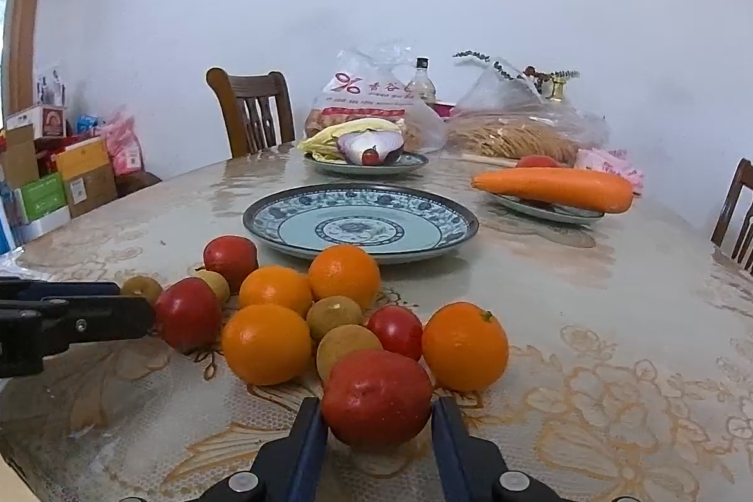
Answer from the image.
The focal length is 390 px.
> Tell me if the red fruit located at (375, 404) is wider than 72 millimeters.
No.
> Measure the straight-line distance from the blue-patterned plate located at (399, 225) to the red fruit located at (375, 404).
222 millimeters.
> What depth would a depth sensor at the camera report for the carrot located at (596, 191)?
349 millimeters.
